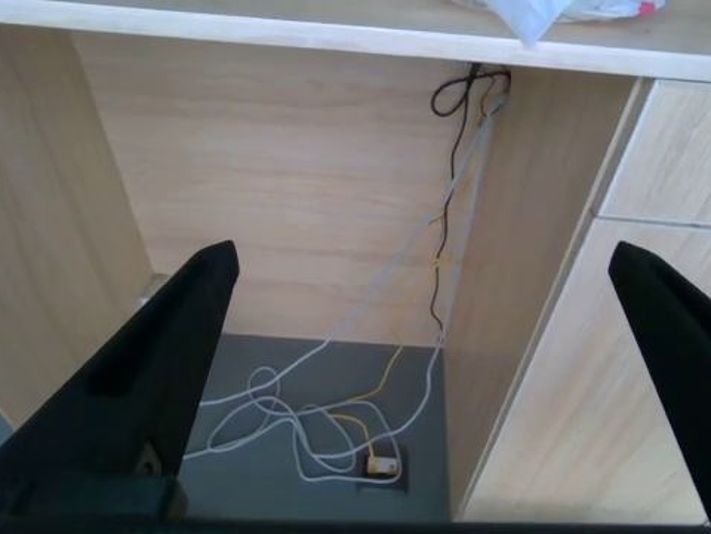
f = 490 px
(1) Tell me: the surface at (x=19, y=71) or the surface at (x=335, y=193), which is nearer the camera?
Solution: The surface at (x=19, y=71)
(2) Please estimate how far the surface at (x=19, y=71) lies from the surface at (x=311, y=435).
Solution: 86.7 cm
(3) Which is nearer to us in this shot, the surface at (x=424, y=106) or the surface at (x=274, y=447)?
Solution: The surface at (x=424, y=106)
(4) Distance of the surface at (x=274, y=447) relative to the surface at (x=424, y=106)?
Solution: 80.0 cm
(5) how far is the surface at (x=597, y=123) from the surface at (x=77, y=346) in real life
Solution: 95.0 cm
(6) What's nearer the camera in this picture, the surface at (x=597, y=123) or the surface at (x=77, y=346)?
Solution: The surface at (x=597, y=123)
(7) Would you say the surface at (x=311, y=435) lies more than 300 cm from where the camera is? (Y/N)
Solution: N
